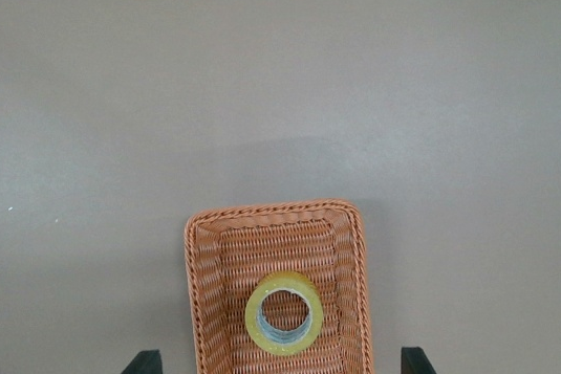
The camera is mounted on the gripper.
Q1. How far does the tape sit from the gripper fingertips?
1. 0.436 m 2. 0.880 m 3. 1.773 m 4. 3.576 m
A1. 1

